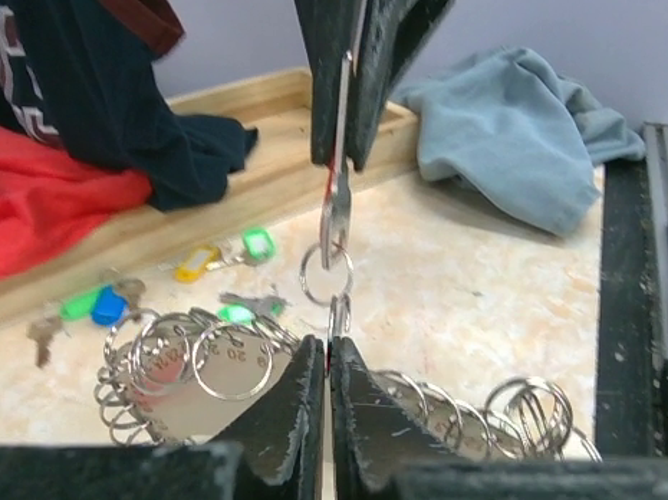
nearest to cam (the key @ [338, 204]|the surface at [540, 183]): The key @ [338, 204]
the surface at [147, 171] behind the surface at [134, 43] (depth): 5.8 cm
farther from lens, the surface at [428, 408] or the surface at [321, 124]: The surface at [428, 408]
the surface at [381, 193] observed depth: 55.3 cm
